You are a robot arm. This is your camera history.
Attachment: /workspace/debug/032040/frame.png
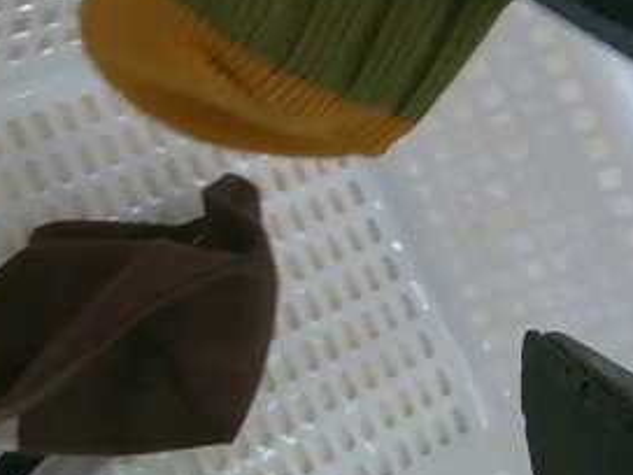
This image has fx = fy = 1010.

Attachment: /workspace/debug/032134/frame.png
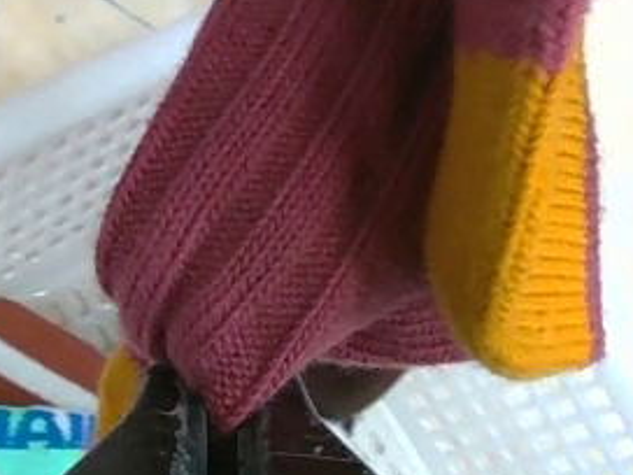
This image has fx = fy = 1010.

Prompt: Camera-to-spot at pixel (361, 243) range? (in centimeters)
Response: 11.0 centimetres

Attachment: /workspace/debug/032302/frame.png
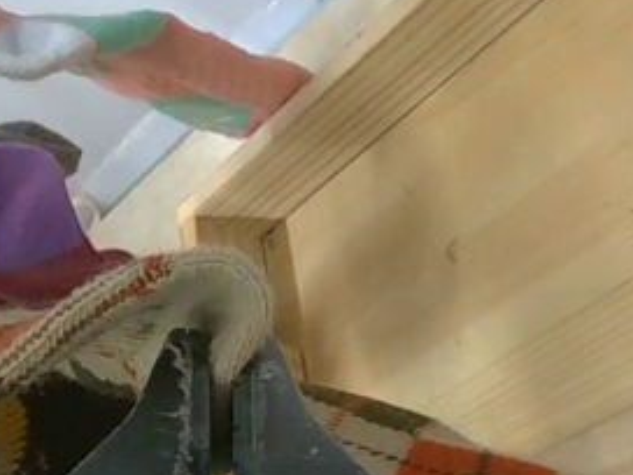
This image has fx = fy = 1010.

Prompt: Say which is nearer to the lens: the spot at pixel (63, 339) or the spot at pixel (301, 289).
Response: The spot at pixel (63, 339)

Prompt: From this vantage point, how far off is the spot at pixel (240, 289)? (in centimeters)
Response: 13.9 centimetres

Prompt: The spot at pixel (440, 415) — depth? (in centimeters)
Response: 43.3 centimetres

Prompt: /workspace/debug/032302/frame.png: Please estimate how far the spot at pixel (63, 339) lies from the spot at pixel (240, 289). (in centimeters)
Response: 2.6 centimetres

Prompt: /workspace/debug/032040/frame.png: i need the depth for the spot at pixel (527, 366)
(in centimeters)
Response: 15.1 centimetres

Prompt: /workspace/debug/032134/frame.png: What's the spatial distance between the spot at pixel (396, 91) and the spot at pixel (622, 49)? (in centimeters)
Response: 49.5 centimetres

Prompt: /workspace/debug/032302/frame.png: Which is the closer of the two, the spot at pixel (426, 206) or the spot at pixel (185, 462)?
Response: The spot at pixel (185, 462)

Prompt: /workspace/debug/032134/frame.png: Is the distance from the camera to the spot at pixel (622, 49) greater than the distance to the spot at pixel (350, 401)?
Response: Yes

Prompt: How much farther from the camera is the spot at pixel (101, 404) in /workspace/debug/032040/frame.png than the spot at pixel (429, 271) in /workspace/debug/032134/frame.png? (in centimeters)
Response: 19.5 centimetres

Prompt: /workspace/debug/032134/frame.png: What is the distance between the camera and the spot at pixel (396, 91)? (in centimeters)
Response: 10.5 centimetres

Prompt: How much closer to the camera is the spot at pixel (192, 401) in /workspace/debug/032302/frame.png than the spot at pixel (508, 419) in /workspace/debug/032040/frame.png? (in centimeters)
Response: 27.7 centimetres

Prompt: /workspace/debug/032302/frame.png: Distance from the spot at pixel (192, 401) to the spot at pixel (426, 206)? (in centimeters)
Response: 37.1 centimetres

